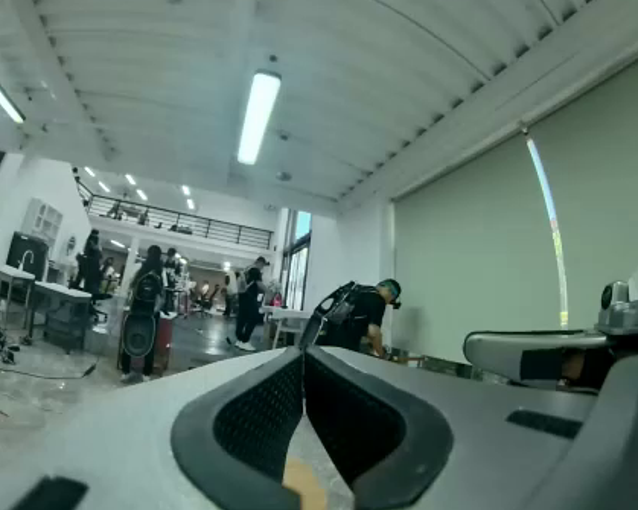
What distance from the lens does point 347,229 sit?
3546 millimetres

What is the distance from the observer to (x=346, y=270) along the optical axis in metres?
3.393

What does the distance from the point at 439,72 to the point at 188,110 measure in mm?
2340

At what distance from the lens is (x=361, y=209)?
3.256m

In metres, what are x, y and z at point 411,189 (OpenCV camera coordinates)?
(1.126, -0.770, 2.634)

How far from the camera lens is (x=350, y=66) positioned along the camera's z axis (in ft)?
4.708

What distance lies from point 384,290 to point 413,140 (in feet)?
5.235

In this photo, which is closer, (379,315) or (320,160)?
(379,315)

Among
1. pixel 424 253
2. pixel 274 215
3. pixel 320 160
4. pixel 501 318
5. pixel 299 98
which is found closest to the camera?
pixel 501 318

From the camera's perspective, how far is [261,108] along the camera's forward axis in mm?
1509

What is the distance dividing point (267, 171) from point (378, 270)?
1987 mm

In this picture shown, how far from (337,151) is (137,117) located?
2.369m

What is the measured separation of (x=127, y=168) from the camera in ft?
8.509

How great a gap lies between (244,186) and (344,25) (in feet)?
8.394

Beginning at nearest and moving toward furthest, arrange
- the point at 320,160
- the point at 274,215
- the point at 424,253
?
the point at 424,253
the point at 320,160
the point at 274,215

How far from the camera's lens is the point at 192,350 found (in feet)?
9.407

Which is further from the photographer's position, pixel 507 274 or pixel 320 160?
pixel 320 160

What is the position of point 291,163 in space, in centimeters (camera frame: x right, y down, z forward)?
(-34.5, -118.8, 283.2)

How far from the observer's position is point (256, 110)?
152.7 centimetres

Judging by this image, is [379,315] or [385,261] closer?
[379,315]

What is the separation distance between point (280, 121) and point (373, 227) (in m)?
1.703

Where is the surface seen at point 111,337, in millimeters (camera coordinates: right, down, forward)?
(-2682, 1162, 2303)

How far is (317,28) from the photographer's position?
1136mm
